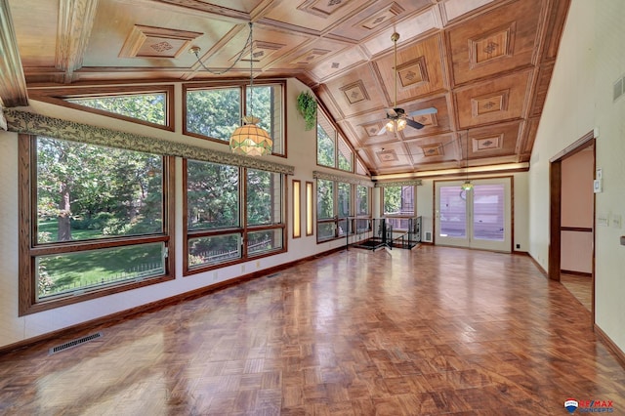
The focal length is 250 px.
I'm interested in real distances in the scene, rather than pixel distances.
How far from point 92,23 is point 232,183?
2956mm

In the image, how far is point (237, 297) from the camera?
4.09 metres

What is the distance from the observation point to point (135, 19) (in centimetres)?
250

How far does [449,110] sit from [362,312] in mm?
5209

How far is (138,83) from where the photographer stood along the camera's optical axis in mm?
3549

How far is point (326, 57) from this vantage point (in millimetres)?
5031

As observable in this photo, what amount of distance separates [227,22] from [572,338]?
5.32m

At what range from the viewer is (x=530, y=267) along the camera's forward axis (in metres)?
5.82

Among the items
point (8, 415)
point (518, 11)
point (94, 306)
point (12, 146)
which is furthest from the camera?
point (518, 11)

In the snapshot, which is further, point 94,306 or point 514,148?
point 514,148

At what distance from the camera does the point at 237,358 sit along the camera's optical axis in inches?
95.3

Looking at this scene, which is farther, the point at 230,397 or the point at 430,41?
the point at 430,41

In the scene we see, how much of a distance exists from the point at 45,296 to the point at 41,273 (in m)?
0.26

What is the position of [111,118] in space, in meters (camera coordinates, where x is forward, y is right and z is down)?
(3.30, -2.65, -1.18)

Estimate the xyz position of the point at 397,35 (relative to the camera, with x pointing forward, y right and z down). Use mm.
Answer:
(4383, 1497, -3020)

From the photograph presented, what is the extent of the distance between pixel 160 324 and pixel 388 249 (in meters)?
6.67

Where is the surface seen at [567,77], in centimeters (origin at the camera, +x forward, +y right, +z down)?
(376, 383, -196)

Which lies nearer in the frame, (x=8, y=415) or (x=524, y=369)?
(x=8, y=415)

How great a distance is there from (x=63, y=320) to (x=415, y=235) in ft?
30.6

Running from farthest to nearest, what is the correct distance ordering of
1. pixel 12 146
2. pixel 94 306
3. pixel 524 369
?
pixel 94 306, pixel 12 146, pixel 524 369

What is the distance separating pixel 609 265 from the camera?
8.39 feet

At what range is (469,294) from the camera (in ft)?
13.4

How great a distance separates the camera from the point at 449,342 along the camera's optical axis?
267cm
